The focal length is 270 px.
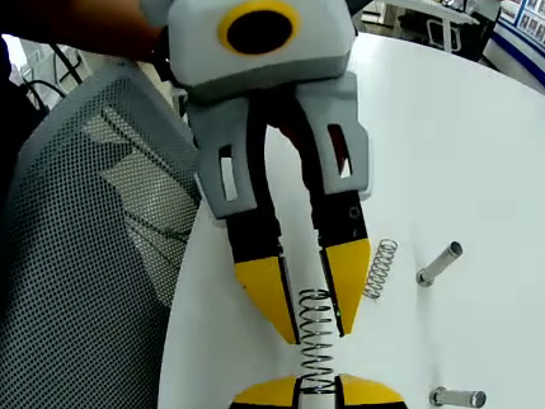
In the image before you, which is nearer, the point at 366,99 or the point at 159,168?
the point at 159,168

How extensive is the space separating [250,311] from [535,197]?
0.393 meters

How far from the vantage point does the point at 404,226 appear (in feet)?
0.747

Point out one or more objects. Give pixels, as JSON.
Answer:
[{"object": "spring", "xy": [314, 337]}]

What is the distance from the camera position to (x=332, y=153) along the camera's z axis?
0.386 ft

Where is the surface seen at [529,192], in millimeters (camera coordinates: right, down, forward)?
(345, -37, 243)

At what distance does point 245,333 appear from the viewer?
0.187m

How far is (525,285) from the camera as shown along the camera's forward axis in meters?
0.173

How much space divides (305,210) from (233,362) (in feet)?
0.482

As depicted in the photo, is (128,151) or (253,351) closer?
(253,351)

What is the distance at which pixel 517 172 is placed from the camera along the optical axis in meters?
0.265

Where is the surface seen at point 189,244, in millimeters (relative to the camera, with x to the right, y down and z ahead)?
(-77, 34, 239)

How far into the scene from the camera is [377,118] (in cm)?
32.8

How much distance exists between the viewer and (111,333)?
174mm

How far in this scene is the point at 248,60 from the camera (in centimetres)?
9.9

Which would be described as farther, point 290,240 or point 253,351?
point 290,240

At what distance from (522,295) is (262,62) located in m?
0.297

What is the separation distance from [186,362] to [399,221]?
22.5 centimetres
